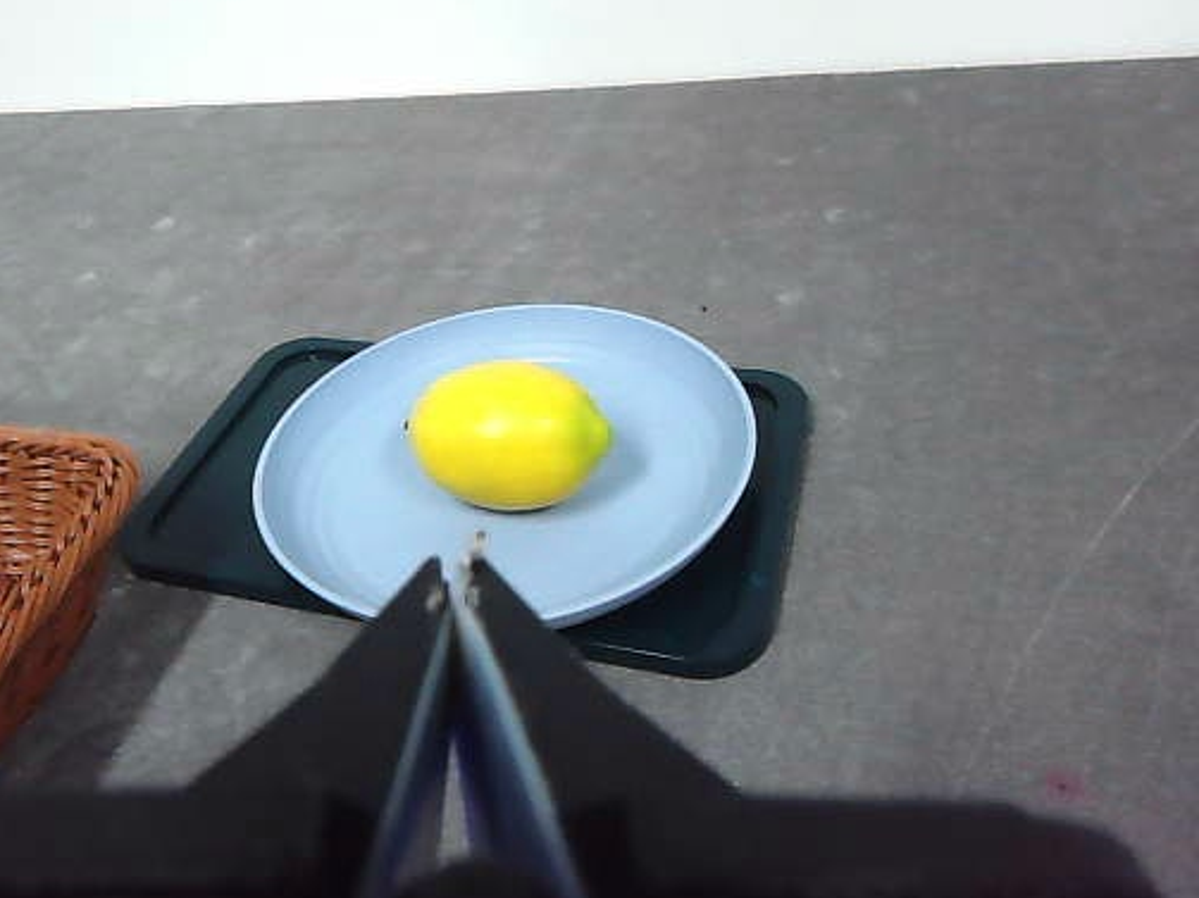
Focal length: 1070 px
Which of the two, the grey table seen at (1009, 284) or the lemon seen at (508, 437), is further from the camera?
When the grey table seen at (1009, 284) and the lemon seen at (508, 437) are compared by camera distance, the farther is the grey table.
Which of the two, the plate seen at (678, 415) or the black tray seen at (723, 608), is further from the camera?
When the plate seen at (678, 415) and the black tray seen at (723, 608) are compared by camera distance, the farther is the plate.
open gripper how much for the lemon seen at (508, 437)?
The estimated width of the lemon seen at (508, 437) is 66 millimetres.
